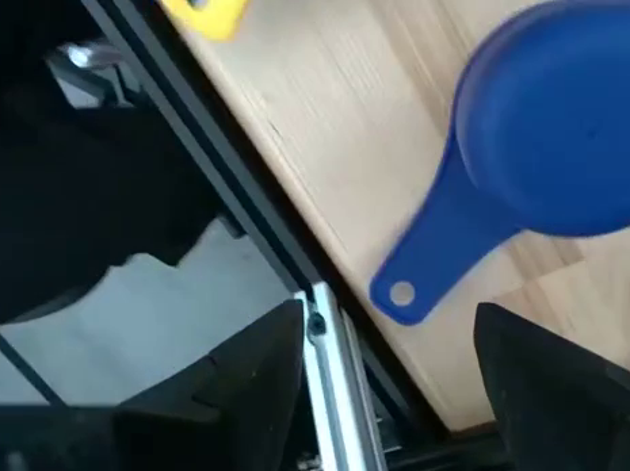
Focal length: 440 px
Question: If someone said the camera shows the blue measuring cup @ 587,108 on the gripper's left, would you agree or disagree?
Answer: Disagree

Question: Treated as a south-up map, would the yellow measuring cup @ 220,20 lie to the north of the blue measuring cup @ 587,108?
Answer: No

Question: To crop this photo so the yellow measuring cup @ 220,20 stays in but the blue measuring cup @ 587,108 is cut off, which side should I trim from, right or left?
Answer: Right

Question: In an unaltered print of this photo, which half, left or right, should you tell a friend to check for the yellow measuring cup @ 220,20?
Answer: Left

